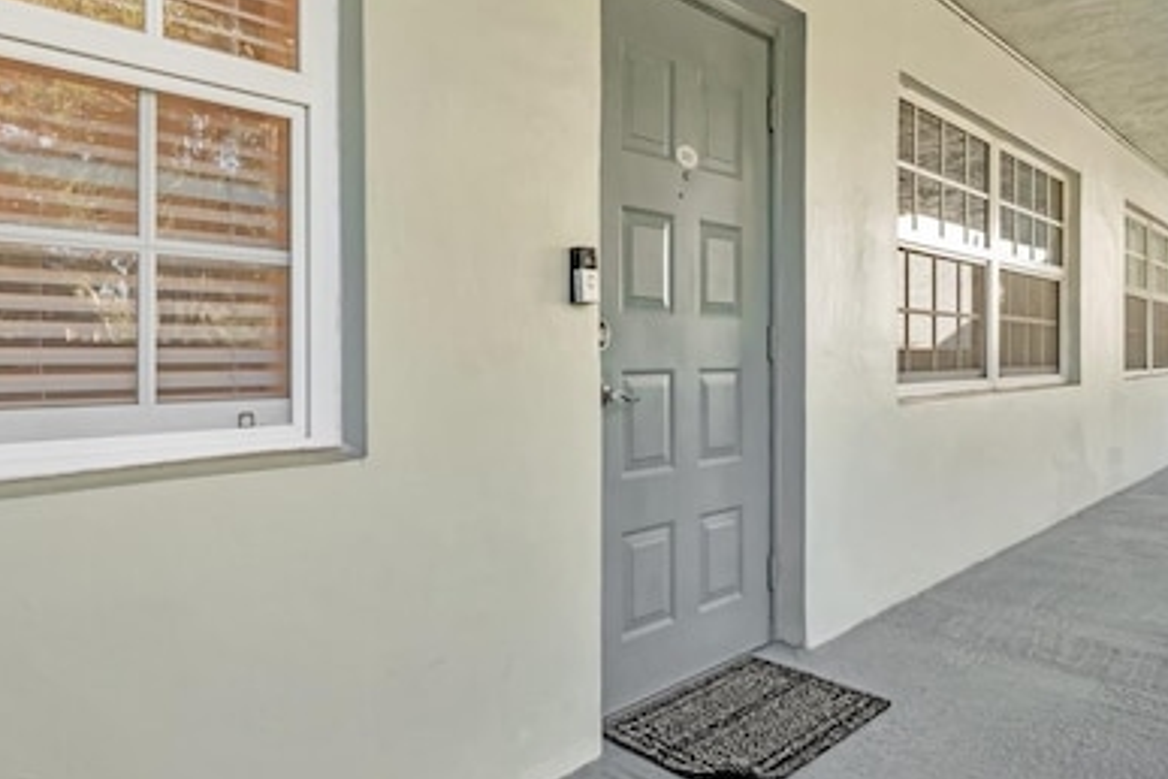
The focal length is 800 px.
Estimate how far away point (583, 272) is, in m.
2.010
